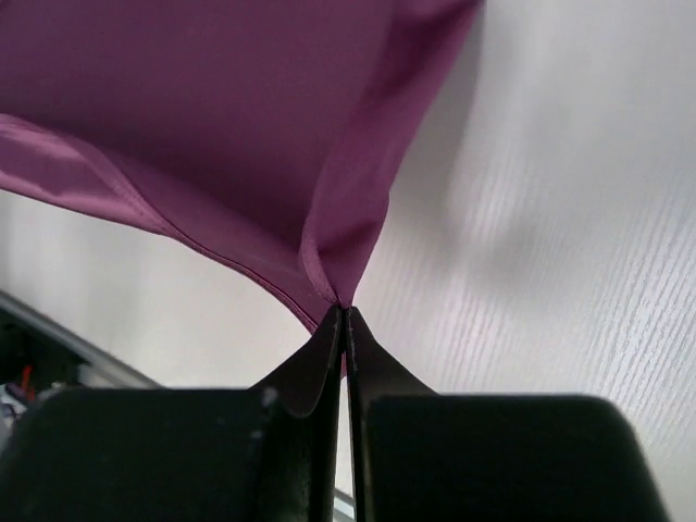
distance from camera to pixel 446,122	9.7 in
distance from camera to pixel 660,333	8.5 in
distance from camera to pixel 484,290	9.9 in
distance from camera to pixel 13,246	17.9 in
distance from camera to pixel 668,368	8.5 in
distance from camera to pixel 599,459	1.2 in
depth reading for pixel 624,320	8.7 in
